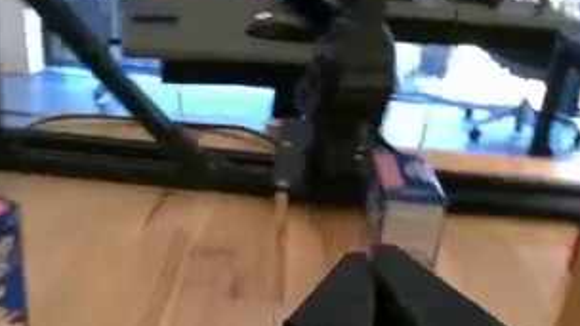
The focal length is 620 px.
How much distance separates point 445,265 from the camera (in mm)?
555

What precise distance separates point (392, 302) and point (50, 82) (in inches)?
144.26

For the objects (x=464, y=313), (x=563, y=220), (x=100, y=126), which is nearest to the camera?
(x=464, y=313)

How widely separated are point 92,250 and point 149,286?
2.82 inches

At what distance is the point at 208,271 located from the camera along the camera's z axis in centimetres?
51.5

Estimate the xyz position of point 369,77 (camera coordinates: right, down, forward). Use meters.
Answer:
(0.076, -0.081, 0.584)

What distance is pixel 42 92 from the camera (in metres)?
3.292

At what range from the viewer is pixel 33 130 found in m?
0.687

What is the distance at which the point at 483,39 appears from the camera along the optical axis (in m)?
1.056

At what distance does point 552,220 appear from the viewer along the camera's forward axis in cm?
66.0

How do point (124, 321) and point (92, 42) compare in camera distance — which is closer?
point (124, 321)

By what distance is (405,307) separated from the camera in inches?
3.07

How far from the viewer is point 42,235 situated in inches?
21.29

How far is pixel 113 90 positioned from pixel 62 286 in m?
0.215

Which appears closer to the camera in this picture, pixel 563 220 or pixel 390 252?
pixel 390 252

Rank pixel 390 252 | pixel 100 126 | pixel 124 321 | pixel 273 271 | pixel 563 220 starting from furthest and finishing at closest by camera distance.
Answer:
pixel 100 126, pixel 563 220, pixel 273 271, pixel 124 321, pixel 390 252

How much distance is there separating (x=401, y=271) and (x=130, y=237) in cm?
49.0

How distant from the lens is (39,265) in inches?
19.64

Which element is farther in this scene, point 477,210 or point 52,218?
point 477,210

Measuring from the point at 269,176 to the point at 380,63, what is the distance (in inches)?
6.44

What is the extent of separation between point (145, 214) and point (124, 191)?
5.2cm

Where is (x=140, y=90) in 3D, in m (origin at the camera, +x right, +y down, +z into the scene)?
(-0.148, -0.072, 0.623)

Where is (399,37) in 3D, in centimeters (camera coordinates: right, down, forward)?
(18.7, -21.3, 104.3)
